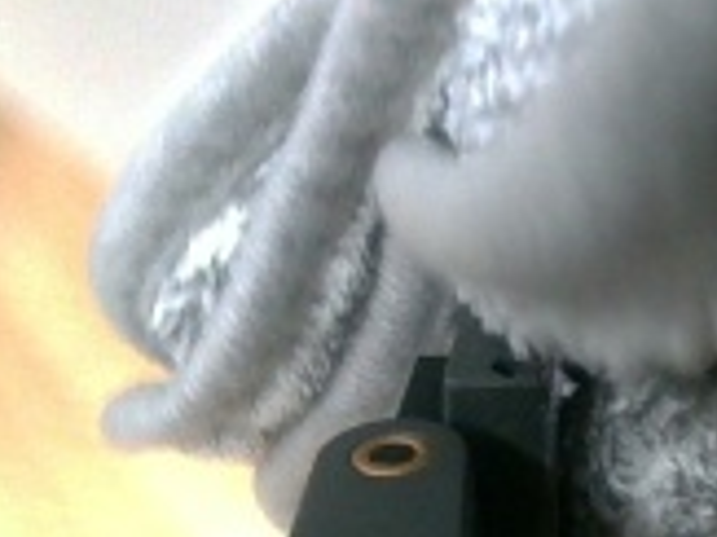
Estimate depth: the spot at (6,534).
A) 39.0 cm
B) 80.6 cm
C) 18.8 cm
C
What's the front-to-back distance from the spot at (538,451) to the spot at (90,437), relative to the camera?
A) 23.5 cm
B) 11.6 cm
C) 5.7 cm
B
From where this photo was taken, how far away is the spot at (125,517)?
A) 8.4 cm
B) 37.4 cm
C) 17.7 cm
C
For this image, determine the depth of the spot at (182,301).
A) 17.4 cm
B) 10.7 cm
C) 28.3 cm
B
For the log: distance between the spot at (538,451) and the spot at (90,437)?
A) 5.6 cm
B) 13.3 cm
C) 8.7 cm
B
Checking: how far is the spot at (6,534) from the spot at (182,301)?
A) 5.8 cm
B) 10.2 cm
B
Given 5 cm, is the spot at (494,261) nearer the camera than that?
A) No
B) Yes
A
10 cm: is the spot at (538,420) farther than that from the camera?
A) No
B) Yes
A
